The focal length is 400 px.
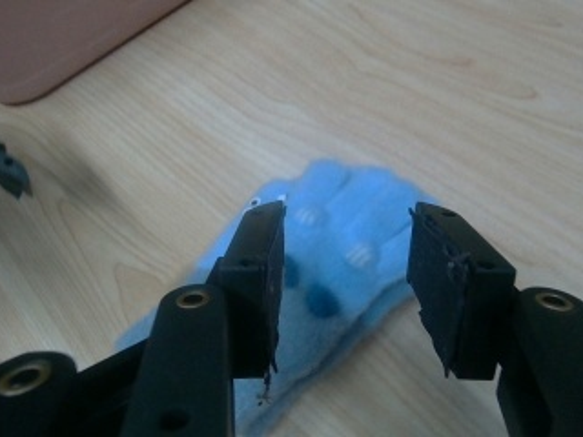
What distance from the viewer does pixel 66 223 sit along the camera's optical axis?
213mm

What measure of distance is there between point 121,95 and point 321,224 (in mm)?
167

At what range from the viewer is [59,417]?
0.175 ft

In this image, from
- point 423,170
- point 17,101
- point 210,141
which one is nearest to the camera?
point 423,170

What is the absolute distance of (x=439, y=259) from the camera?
0.276 ft

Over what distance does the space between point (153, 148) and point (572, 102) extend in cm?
23.5

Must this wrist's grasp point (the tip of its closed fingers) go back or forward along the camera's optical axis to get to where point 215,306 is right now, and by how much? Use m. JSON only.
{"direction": "back", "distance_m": 0.040}

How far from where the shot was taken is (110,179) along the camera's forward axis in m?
0.224

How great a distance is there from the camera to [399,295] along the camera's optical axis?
0.169 meters

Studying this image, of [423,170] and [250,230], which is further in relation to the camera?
[423,170]

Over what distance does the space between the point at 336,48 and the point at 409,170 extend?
0.341 ft

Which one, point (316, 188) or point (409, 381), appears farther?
point (316, 188)

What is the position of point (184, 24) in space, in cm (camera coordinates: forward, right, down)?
(28.6, -7.6, -13.9)

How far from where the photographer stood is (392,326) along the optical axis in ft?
0.541

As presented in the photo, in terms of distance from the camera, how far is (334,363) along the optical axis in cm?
16.1

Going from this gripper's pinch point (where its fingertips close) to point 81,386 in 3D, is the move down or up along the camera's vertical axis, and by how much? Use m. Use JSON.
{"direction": "down", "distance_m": 0.017}

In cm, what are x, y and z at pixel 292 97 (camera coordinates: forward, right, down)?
(23.6, 0.1, -7.2)

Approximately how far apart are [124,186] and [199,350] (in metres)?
0.181

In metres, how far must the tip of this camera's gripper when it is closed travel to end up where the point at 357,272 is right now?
0.059

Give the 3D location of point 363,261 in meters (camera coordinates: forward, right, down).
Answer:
(0.168, 0.031, 0.018)

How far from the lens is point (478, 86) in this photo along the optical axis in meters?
0.222

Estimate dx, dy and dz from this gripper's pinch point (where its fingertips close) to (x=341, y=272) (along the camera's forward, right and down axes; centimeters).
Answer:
(5.6, 0.8, 1.4)

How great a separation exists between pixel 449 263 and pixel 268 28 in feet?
0.793

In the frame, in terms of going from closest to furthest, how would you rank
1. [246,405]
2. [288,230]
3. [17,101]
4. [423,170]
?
[246,405]
[288,230]
[423,170]
[17,101]

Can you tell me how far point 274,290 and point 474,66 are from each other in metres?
0.211

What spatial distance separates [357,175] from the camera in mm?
195

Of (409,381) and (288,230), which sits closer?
(409,381)
